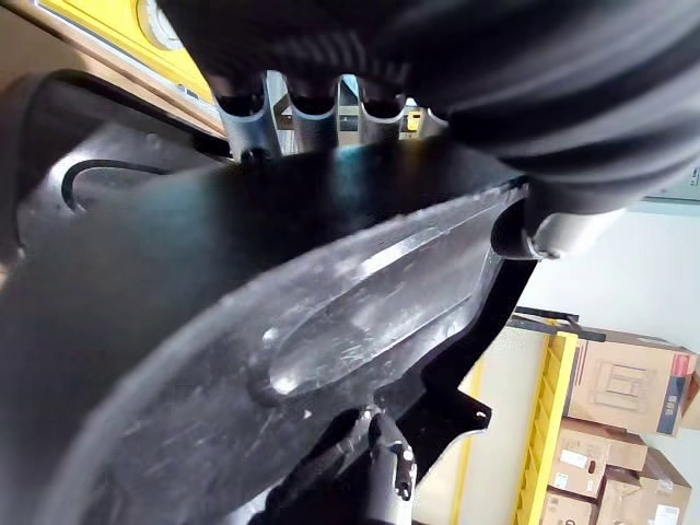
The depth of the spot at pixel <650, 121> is 2.3 in.
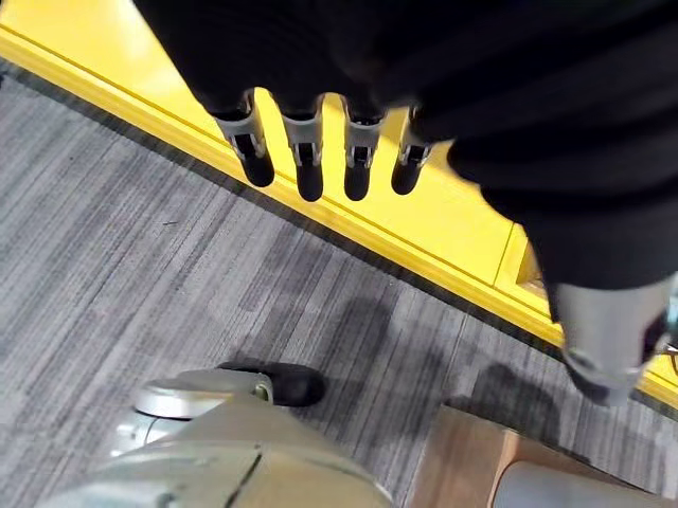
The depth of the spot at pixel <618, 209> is 3.0 in.
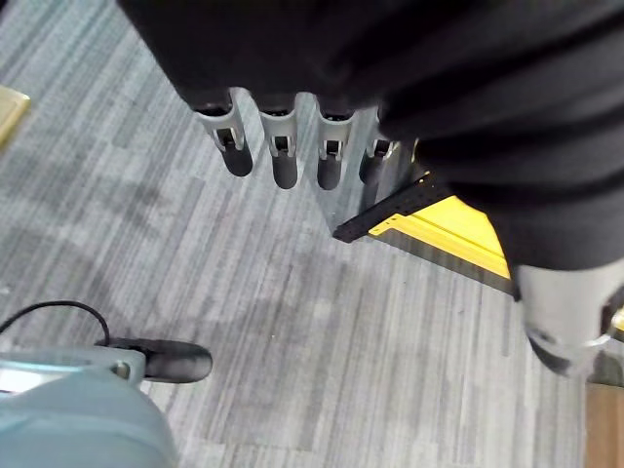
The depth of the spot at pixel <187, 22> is 2.7 in.
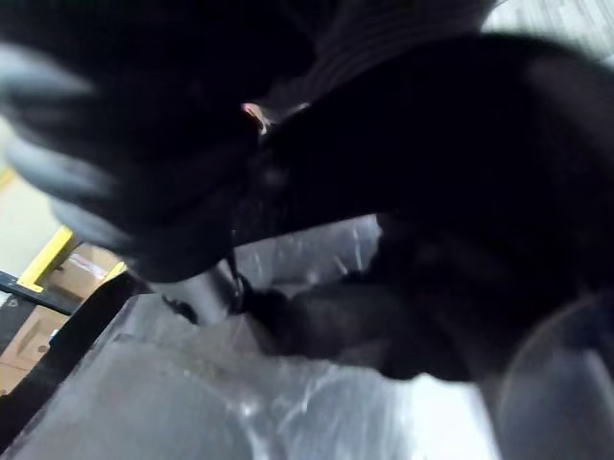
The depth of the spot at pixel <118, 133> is 2.4 in.
